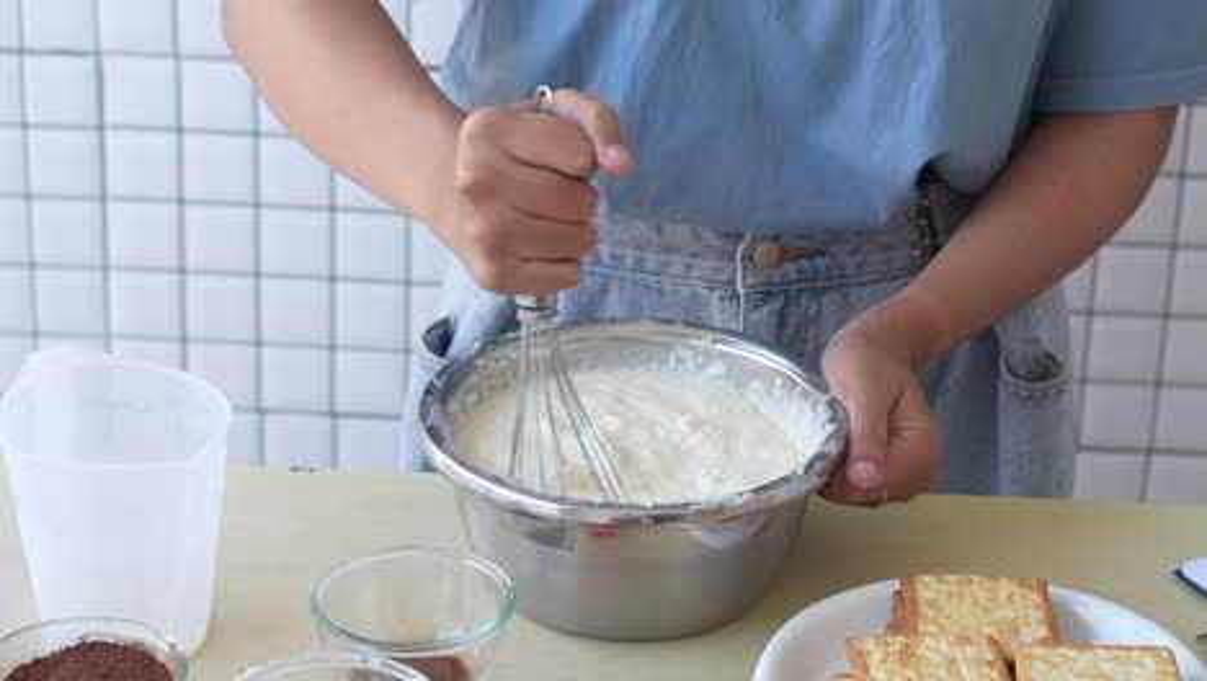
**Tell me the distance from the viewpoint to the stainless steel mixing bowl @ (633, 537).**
121cm

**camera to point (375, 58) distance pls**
137cm

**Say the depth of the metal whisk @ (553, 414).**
136cm

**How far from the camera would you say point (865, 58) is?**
146cm

